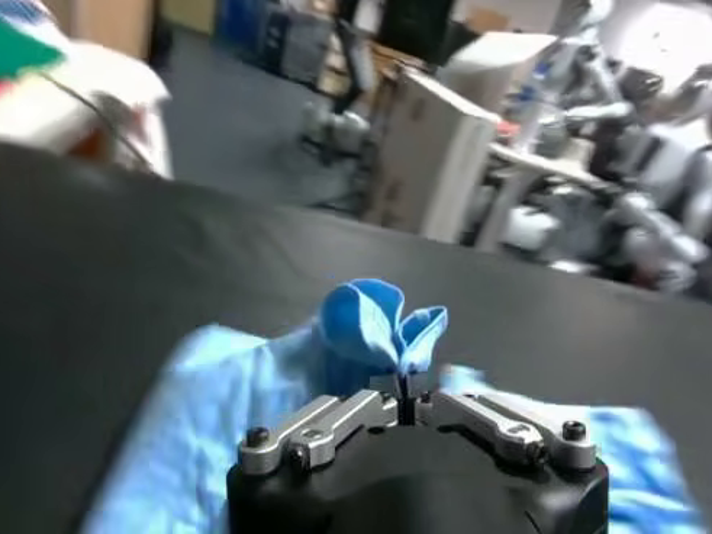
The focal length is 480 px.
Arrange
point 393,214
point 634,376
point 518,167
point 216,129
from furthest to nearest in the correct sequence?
point 216,129 > point 393,214 > point 518,167 > point 634,376

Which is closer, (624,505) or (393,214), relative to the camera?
(624,505)

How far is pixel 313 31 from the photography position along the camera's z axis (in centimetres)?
556.2

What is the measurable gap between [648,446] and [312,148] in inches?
139.00

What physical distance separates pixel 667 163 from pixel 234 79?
14.038ft

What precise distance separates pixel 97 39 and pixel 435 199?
1.530m

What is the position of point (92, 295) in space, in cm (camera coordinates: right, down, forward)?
(-19.3, 2.1, 35.8)

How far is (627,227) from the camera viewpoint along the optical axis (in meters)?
2.028

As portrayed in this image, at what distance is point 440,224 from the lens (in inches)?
55.02

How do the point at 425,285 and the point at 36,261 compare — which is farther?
the point at 425,285

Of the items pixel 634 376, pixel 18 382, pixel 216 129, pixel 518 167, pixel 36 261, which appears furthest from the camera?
pixel 216 129

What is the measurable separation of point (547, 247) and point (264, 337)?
3240mm

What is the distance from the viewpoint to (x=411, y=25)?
6.530 ft

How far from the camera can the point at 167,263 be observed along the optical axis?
0.421m

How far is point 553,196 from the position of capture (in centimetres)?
221.8

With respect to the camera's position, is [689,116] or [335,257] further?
[689,116]

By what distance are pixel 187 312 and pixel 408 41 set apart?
1.955 meters

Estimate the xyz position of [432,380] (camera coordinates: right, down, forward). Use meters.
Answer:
(0.063, 0.093, 0.385)

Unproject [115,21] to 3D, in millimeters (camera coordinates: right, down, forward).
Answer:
(-989, -1012, 2006)

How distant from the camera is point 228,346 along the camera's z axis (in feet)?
1.093

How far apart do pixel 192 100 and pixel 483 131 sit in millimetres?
3185

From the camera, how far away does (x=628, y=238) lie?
2.000 m

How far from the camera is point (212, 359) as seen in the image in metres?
0.317
